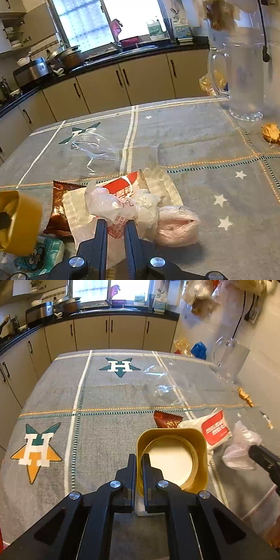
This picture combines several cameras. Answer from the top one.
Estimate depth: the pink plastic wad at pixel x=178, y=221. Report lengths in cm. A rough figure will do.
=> The depth is 13 centimeters.
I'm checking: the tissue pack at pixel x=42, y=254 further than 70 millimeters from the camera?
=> Yes.
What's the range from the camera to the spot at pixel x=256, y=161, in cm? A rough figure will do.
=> It's roughly 24 centimeters from the lens.
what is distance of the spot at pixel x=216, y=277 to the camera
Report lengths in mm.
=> I'd estimate 58 millimeters.
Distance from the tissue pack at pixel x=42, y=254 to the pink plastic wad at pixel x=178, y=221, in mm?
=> The distance is about 143 millimeters.
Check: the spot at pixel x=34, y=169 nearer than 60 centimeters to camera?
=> Yes.
